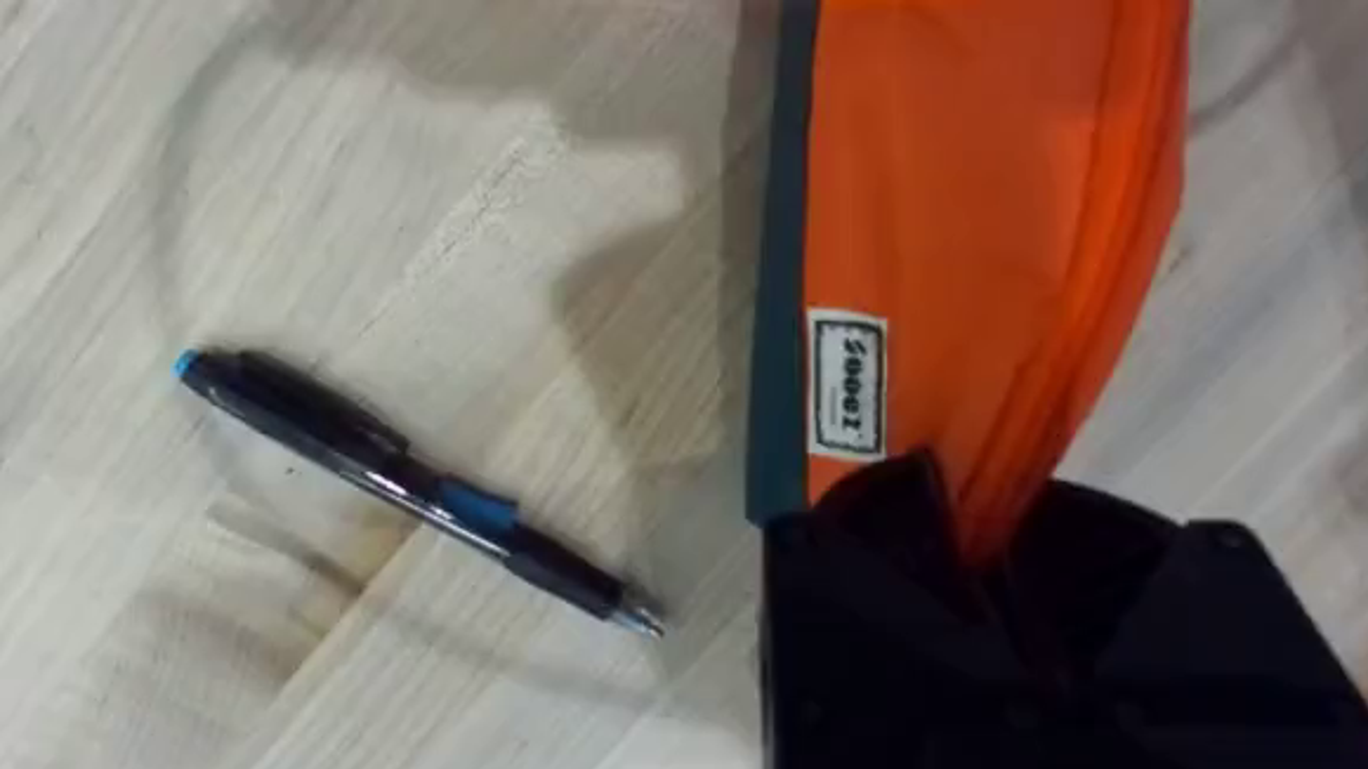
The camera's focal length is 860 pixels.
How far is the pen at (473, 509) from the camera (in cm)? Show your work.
Real size ≈ 14.5 cm
Opposite edges: (185, 349), (659, 613)
Size in the image = √((659 - 185)² + (613 - 349)²) = 543 px
Depth = focal length · real size / size in the image = 860 · 14.5 / 543 = 23.0 cm
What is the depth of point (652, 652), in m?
0.27
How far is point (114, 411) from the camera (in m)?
0.22
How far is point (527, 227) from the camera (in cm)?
22.5
